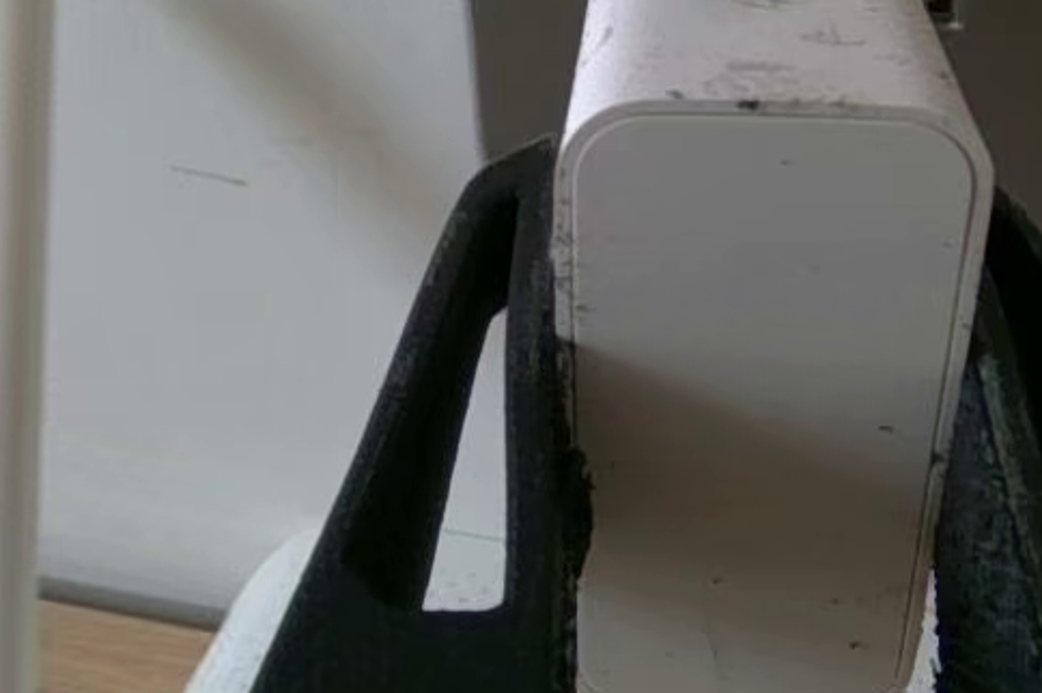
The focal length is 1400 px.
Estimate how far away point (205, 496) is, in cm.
26.0
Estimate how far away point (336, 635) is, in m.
0.08
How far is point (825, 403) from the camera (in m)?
0.10
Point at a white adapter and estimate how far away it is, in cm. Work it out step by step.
Location: (771, 153)
Opposite edges: (559, 306), (972, 316)
Apparent size = sqrt((972 - 559)^2 + (316 - 306)^2) = 413 px
Physical size ≈ 2.9 cm
Distance = focal length * physical size / apparent size = 1400 * 2.9 / 413 = 9.8 cm
